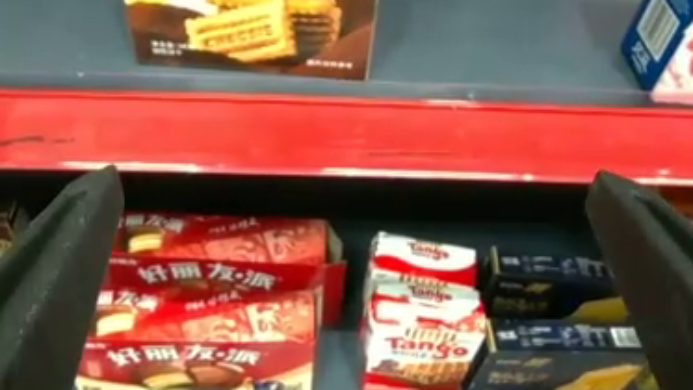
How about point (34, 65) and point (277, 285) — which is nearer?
point (34, 65)

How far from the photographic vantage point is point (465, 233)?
830 mm

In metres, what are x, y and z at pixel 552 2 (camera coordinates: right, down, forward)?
(0.126, -0.118, 0.380)

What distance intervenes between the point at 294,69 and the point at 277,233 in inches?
14.65

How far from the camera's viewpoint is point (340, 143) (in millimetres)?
310

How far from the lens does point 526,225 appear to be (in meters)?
0.851

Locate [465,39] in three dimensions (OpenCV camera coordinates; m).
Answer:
(0.065, -0.086, 0.339)

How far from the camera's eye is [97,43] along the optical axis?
0.312 m

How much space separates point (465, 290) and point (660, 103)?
1.045 feet

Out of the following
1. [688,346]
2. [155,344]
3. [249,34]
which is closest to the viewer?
[688,346]

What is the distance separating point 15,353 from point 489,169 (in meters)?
0.276

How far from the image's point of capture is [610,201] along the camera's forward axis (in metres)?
0.115

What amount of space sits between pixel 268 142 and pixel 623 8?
0.779 feet

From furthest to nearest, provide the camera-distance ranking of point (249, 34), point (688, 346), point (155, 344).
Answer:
point (155, 344) → point (249, 34) → point (688, 346)

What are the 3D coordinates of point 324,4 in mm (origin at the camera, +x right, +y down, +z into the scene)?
(-10, -86, 275)

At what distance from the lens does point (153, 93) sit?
0.293 meters

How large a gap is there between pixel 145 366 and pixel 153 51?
16.24 inches

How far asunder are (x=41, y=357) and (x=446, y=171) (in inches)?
10.20

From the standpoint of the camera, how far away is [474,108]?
0.306m

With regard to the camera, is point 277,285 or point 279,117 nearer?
point 279,117

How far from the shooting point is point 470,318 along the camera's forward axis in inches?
22.87

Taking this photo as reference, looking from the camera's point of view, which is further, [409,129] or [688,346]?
[409,129]

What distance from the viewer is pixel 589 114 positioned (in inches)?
12.19
